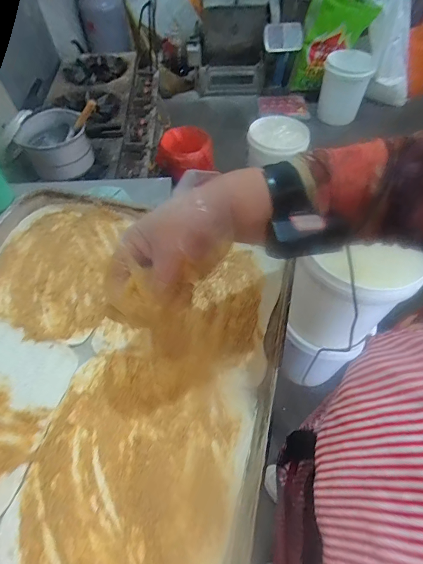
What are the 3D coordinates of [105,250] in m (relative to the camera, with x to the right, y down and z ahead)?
(-0.141, -0.042, 0.439)

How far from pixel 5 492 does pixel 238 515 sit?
0.671 feet

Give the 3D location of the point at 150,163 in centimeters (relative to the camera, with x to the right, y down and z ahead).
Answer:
(-31.2, -60.3, 167.6)

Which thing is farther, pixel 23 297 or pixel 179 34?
pixel 179 34

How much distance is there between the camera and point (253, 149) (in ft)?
5.50

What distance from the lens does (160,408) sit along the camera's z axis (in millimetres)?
329

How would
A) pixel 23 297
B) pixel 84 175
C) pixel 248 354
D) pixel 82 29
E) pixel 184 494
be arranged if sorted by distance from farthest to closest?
1. pixel 82 29
2. pixel 84 175
3. pixel 23 297
4. pixel 248 354
5. pixel 184 494

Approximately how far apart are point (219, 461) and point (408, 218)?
0.888ft

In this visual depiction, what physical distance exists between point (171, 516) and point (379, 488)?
17.0cm

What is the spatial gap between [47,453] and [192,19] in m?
2.64

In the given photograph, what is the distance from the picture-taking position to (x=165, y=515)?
11.09 inches

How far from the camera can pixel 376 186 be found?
29.6 cm

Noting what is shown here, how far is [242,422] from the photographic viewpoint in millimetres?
323

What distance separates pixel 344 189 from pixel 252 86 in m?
2.50

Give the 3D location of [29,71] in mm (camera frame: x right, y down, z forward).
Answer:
(-913, -1058, 1655)

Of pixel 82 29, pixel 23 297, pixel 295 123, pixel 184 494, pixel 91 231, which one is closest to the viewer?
pixel 184 494

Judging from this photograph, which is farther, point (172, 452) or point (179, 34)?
point (179, 34)

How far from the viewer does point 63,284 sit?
0.41 m

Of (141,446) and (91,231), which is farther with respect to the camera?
(91,231)

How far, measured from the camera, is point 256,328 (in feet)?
1.24

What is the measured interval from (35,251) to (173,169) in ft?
4.88

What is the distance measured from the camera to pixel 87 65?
190.7 cm

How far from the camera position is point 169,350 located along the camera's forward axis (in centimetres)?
36.2
